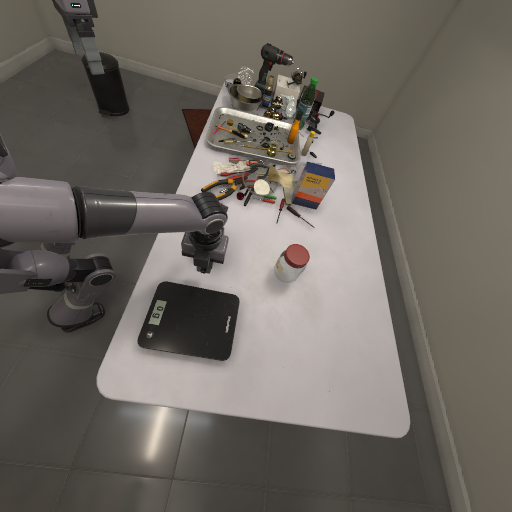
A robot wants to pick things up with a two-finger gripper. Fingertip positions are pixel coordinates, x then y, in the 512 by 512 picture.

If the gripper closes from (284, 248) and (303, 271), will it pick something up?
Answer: Yes

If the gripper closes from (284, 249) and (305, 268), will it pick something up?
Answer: Yes

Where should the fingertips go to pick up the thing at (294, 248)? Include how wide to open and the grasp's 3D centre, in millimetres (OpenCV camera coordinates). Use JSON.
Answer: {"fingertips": [[281, 251], [307, 268]], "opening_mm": 88, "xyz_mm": [108, 11, 659]}

